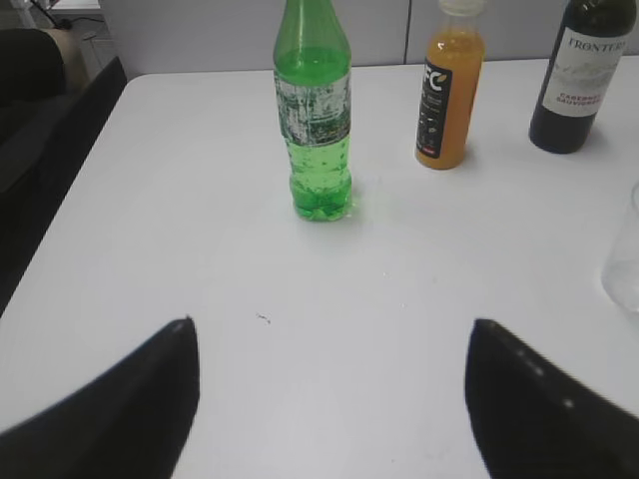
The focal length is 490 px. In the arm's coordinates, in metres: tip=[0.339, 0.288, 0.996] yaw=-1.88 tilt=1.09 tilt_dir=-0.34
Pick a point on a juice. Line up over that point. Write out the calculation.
Juice: at (448, 84)
Where the gripper would land: below the picture
Error right in the picture: about 0.113 m
Error up in the picture: about 0.321 m
Picture right, in the arm's axes = (cos(yaw), sin(yaw)) = (cos(-1.88), sin(-1.88)) = (-0.304, -0.953)
Picture up, in the arm's axes = (-sin(yaw), cos(yaw)) = (0.953, -0.304)
Move = error right * picture right + error up * picture up = 0.113 * (-0.304, -0.953) + 0.321 * (0.953, -0.304) = (0.272, -0.205) m
New position = tip + move = (0.339, 0.288) + (0.272, -0.205) = (0.611, 0.083) m
Distance to move = sqrt(0.272^2 + (-0.205)^2) = 0.341 m
Lined up to begin with (within 0.02 m)? 0.341 >= 0.02, so no
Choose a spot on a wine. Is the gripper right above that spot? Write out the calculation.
Wine: at (584, 75)
Where the gripper would land: below the picture
Error right in the picture: about 0.237 m
Error up in the picture: about 0.340 m
Picture right, in the arm's axes = (cos(yaw), sin(yaw)) = (cos(-1.88), sin(-1.88)) = (-0.304, -0.953)
Picture up, in the arm's axes = (-sin(yaw), cos(yaw)) = (0.953, -0.304)
Move = error right * picture right + error up * picture up = 0.237 * (-0.304, -0.953) + 0.340 * (0.953, -0.304) = (0.252, -0.329) m
New position = tip + move = (0.339, 0.288) + (0.252, -0.329) = (0.591, -0.041) m
Distance to move = sqrt(0.252^2 + (-0.329)^2) = 0.414 m
Lined up (within 0.02 m)? 0.414 >= 0.02, so no
